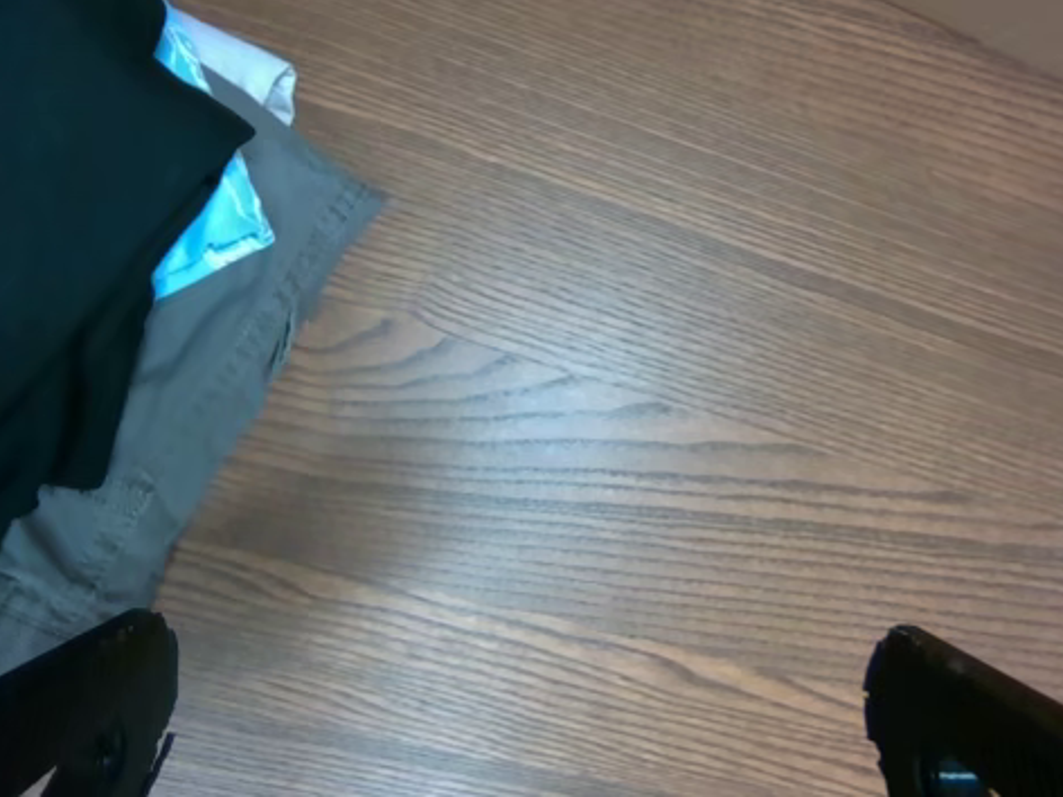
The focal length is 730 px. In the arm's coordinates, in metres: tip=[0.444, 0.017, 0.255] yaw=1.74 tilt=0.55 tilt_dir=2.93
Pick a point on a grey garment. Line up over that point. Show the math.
Grey garment: at (77, 570)
Spot straight below the gripper: (405, 488)
Offset right in the image ≈ -0.121 m
Offset up in the image ≈ -0.024 m
Image right, in the arm's axes = (cos(yaw), sin(yaw)) = (cos(1.74), sin(1.74)) = (-0.168, 0.986)
Image up, in the arm's axes = (-sin(yaw), cos(yaw)) = (-0.986, -0.168)
Move = offset right × image right + offset up × image up = -0.121 × (-0.168, 0.986) + (-0.024) × (-0.986, -0.168) = (0.044, -0.115) m
Goal = tip + move = (0.444, 0.017) + (0.044, -0.115) = (0.488, -0.098) m
Length of the move = √(0.044² + (-0.115)²) = 0.123 m
Lined up before moving (within 0.02 m)? 0.123 ≥ 0.02, so no
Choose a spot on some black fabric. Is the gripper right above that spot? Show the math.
Black fabric: at (16, 154)
Spot straight below the gripper: (405, 488)
Offset right in the image ≈ -0.121 m
Offset up in the image ≈ 0.107 m
Image right, in the arm's axes = (cos(yaw), sin(yaw)) = (cos(1.74), sin(1.74)) = (-0.168, 0.986)
Image up, in the arm's axes = (-sin(yaw), cos(yaw)) = (-0.986, -0.168)
Move = offset right × image right + offset up × image up = -0.121 × (-0.168, 0.986) + 0.107 × (-0.986, -0.168) = (-0.085, -0.137) m
Goal = tip + move = (0.444, 0.017) + (-0.085, -0.137) = (0.359, -0.120) m
Length of the move = √((-0.085)² + (-0.137)²) = 0.161 m
Lined up (within 0.02 m)? 0.161 ≥ 0.02, so no
